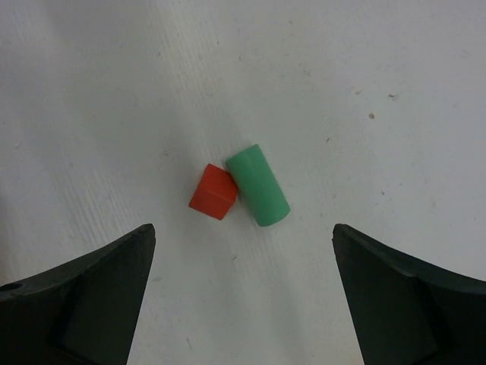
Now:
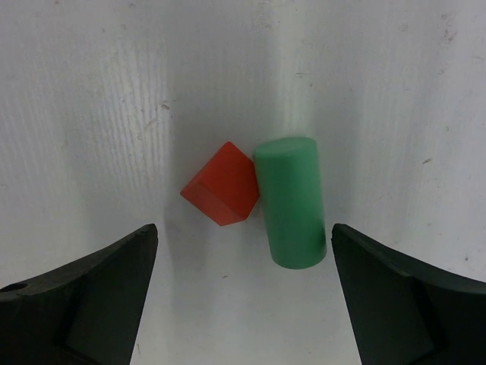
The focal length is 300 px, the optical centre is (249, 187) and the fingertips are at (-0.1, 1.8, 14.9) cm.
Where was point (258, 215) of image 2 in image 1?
[242, 204]
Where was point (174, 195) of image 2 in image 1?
[185, 209]
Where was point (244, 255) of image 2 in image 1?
[243, 237]
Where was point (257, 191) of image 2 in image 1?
[236, 187]
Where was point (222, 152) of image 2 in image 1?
[207, 171]
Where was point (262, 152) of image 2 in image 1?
[231, 160]
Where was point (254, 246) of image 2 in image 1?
[247, 228]
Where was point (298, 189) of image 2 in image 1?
[258, 173]
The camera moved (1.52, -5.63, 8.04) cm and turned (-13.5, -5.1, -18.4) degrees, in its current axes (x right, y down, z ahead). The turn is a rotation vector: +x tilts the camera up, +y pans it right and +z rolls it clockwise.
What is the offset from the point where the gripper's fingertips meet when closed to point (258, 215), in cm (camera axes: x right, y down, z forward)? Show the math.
In image 1: (242, 204)
Lens distortion: small
With the camera's turn undone = (242, 204) rotated by (13.5, 5.1, 18.4) degrees = (275, 135)
Parallax in y = 135 - 215 = -80 px
Pixels from centre = 135 - 187 = -52 px
Depth = (focal length · move down - pixels from centre · move ahead) / parallax = (300 · (-5.63) - (-52) · 8.04) / (-80) = (-1689 - (-418.08)) / (-80) = -1270.92 / (-80) = 15.9 cm
Right of the camera = (x - centre x) · depth / focal length = (258 - 249) · 15.9 / 300 = 0.5 cm
Down from the camera = (y - centre y) · depth / focal length = (215 - 187) · 15.9 / 300 = 1.5 cm
Offset = (right, down, depth) - fingertips = (0.5, 1.5, 15.9) - (-0.1, 1.8, 14.9) = (0.6, -0.3, 1.0) cm
Between the fingers? maybe
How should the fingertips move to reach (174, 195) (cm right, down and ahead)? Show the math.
In image 1: (185, 209)
Lens distortion: small
With the camera's turn undone = (185, 209) rotated by (13.5, 5.1, 18.4) degrees = (219, 122)
Parallax in y = 122 - 195 = -73 px
Pixels from centre = 122 - 187 = -65 px
Depth = (focal length · move down - pixels from centre · move ahead) / parallax = (300 · (-5.63) - (-65) · 8.04) / (-73) = (-1689 - (-522.6)) / (-73) = -1166.4 / (-73) = 16.0 cm
Right of the camera = (x - centre x) · depth / focal length = (174 - 249) · 16.0 / 300 = -4.0 cm
Down from the camera = (y - centre y) · depth / focal length = (195 - 187) · 16.0 / 300 = 0.4 cm
Offset = (right, down, depth) - fingertips = (-4.0, 0.4, 16.0) - (-0.1, 1.8, 14.9) = (-3.9, -1.4, 1.1) cm
Between the fingers? no
